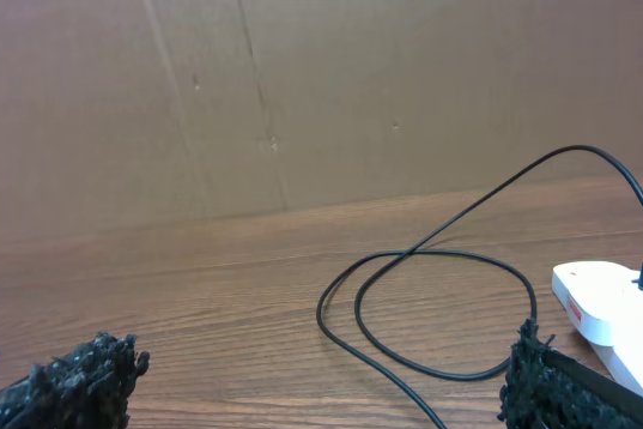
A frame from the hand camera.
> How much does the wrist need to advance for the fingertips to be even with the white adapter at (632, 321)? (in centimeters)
Close to 14.0 centimeters.
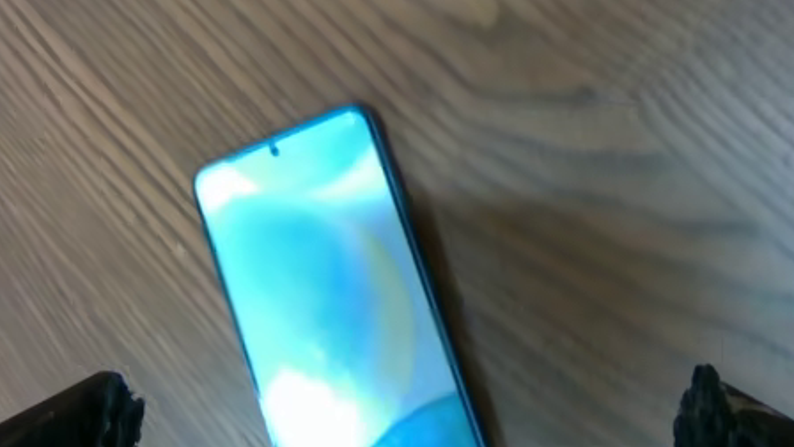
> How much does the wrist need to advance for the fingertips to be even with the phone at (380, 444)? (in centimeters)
Close to 6.6 centimeters.
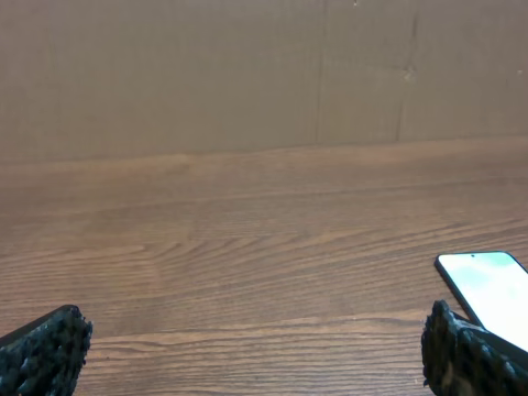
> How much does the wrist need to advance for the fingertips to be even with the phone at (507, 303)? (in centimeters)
Close to 16.2 centimeters.
